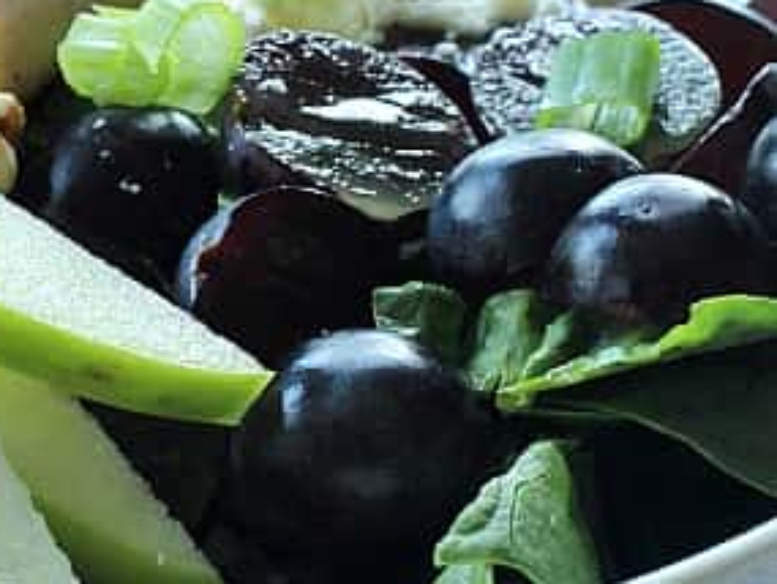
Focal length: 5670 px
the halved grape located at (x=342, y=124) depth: 50.2 cm
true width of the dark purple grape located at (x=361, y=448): 2.2 cm
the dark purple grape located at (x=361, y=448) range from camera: 45.7 cm
